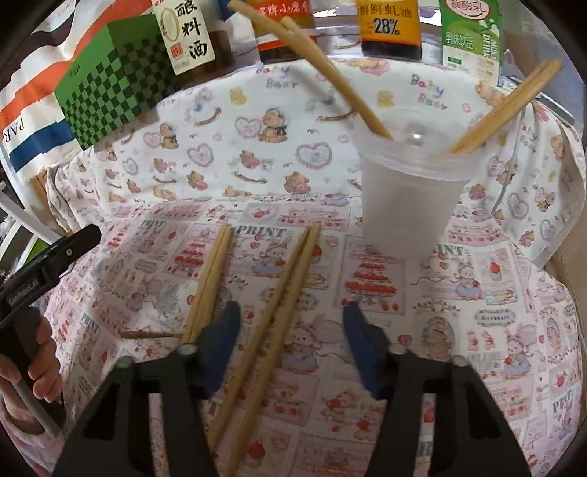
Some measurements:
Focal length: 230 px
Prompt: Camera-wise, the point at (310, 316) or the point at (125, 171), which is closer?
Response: point at (310, 316)

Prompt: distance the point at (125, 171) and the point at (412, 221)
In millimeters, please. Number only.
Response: 375

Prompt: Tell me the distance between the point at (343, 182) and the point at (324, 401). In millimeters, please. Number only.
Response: 203

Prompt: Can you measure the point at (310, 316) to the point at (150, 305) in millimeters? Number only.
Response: 153

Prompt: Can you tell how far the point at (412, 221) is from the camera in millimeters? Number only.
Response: 139

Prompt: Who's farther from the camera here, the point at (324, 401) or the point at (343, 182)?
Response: point at (343, 182)

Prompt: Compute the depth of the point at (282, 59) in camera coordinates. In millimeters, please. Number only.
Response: 156

